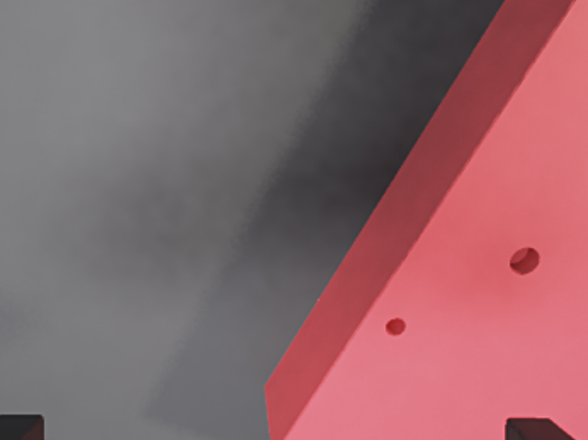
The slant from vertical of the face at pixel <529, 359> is 90°.
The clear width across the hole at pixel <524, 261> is 1 centimeter.
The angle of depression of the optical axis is 66°.
